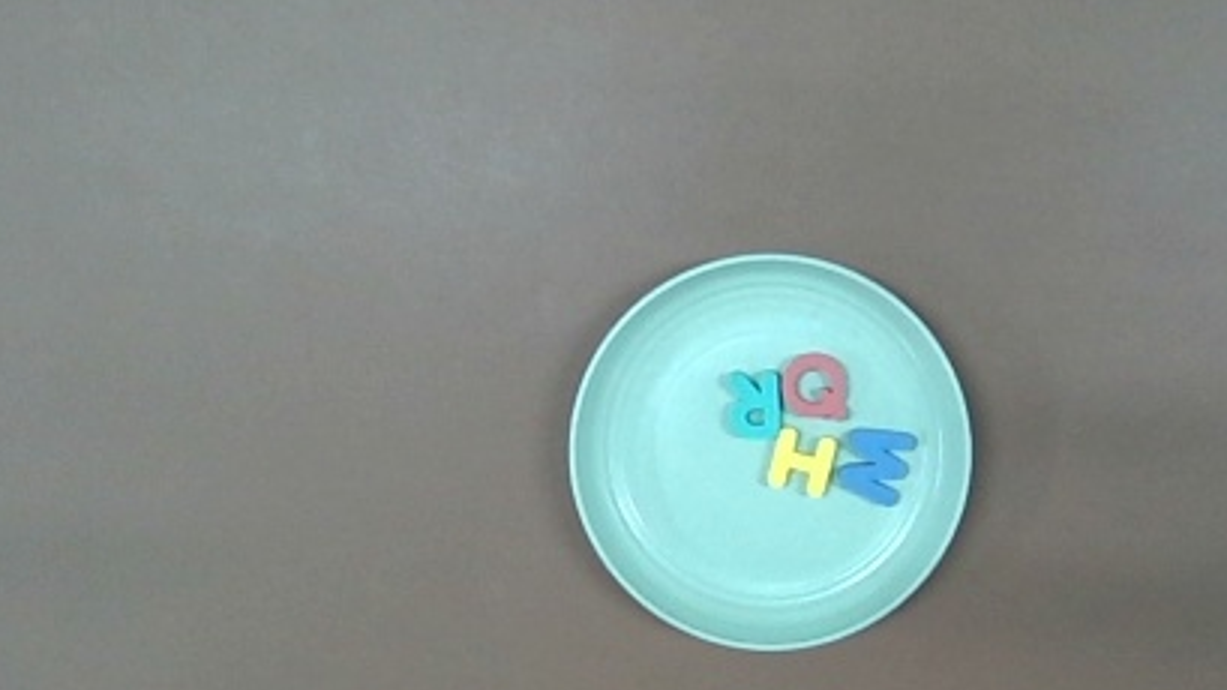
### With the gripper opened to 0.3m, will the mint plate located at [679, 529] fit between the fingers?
Yes

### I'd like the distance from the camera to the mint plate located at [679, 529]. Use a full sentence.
The mint plate located at [679, 529] sits 0.607m from the camera.

